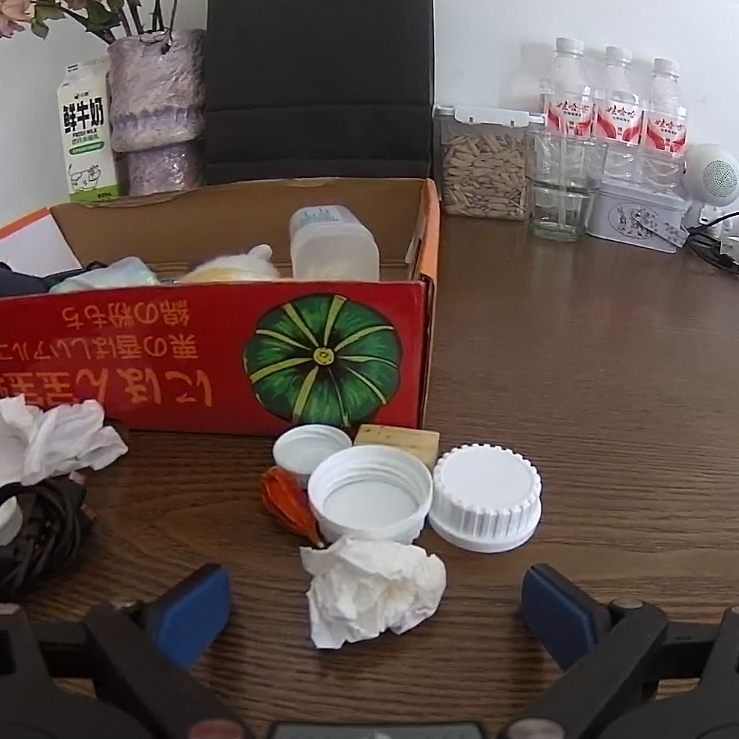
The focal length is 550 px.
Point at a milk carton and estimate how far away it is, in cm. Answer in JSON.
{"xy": [83, 96], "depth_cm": 50.9}
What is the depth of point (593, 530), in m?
0.185
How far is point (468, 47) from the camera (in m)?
0.519
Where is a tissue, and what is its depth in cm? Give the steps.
Position in the image: (367, 588)
Edge pixels: (307, 597), (445, 579)
Apparent size = sqrt((445 - 307)^2 + (597 - 579)^2) = 139 px
Real size ≈ 3.9 cm
Depth = focal length * real size / apparent size = 550 * 3.9 / 139 = 15.4 cm
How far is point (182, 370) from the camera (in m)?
0.205
